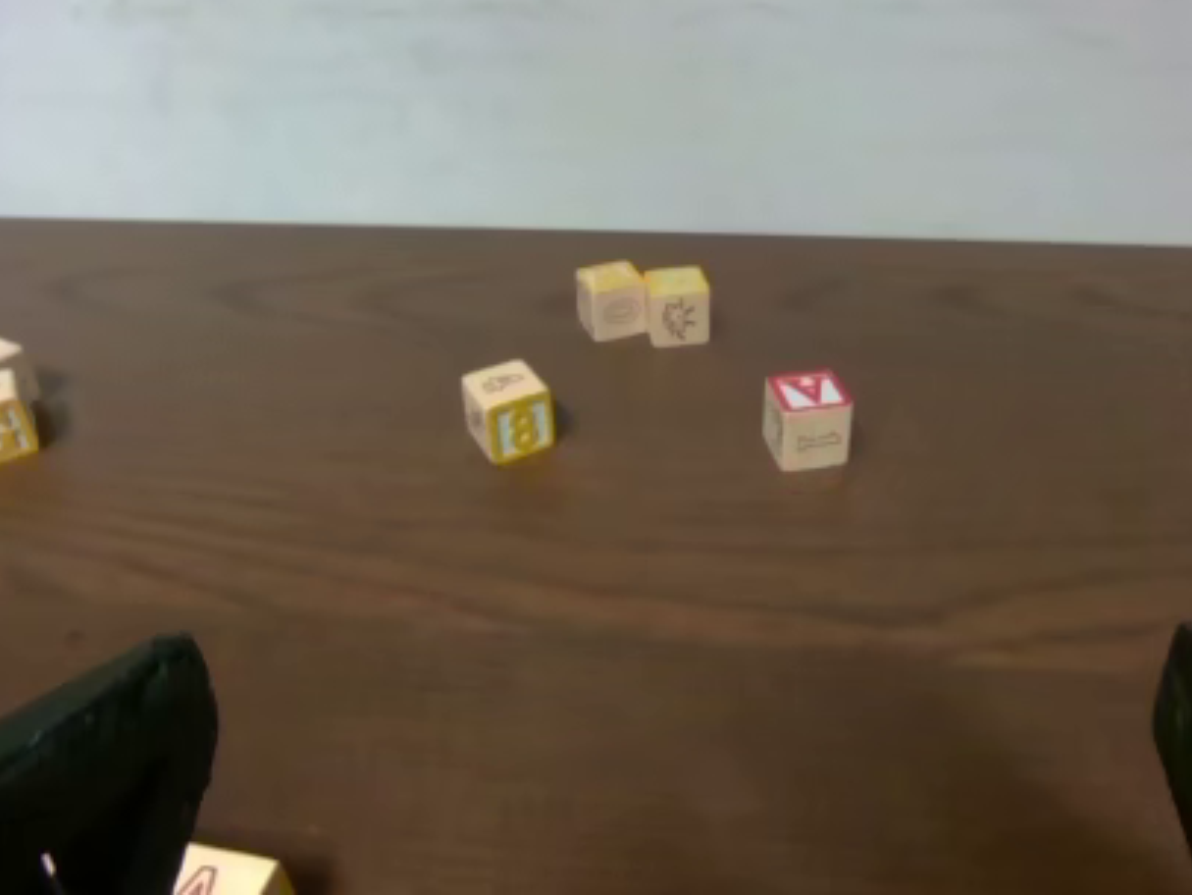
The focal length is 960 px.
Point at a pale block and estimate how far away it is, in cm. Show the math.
Pixel: (507, 395)
Edge pixels: (495, 365), (522, 455)
Size in the image = √((522 - 495)² + (455 - 365)²) = 94 px
True size ≈ 4.0 cm
Depth = focal length × true size / size in the image = 960 × 4.0 / 94 = 40.9 cm
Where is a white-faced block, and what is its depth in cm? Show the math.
Pixel: (807, 395)
Edge pixels: (807, 372), (807, 466)
Size in the image = 466 - 372 = 94 px
True size ≈ 3.9 cm
Depth = focal length × true size / size in the image = 960 × 3.9 / 94 = 39.8 cm
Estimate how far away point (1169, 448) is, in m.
0.405
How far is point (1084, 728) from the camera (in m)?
0.286
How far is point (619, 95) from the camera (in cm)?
57.0
